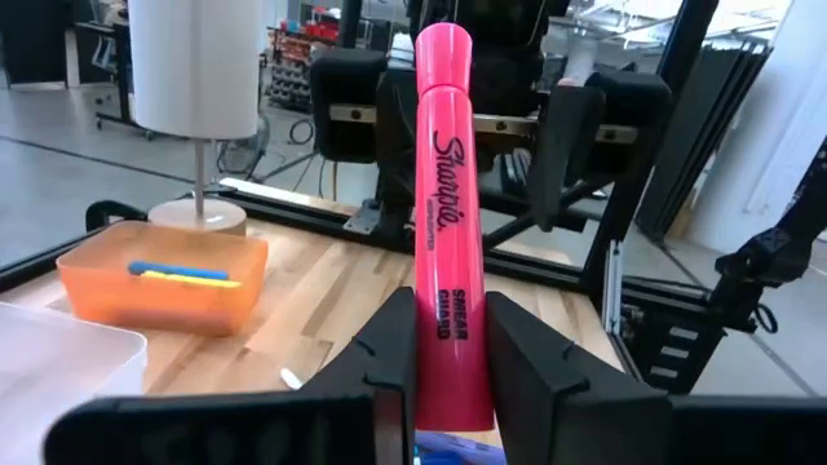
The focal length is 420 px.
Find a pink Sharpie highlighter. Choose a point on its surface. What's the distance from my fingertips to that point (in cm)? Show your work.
Where the fingertips would meet: at (455, 309), depth ≈ 11.0 cm
Pink Sharpie highlighter: at (447, 194), depth ≈ 10.4 cm
Ahead = object depth − fingertip depth = 10.4 − 11.0 = -0.6 cm
Right of the fingertips ≈ -0.3 cm
Down from the fingertips ≈ -2.9 cm
Distance = √(ahead² + right² + down²) = √((-0.6)² + (-0.3)² + (-2.9)²) = 3.0 cm
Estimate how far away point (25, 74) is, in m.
3.847
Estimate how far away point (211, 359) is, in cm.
42.0
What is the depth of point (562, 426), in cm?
6.4
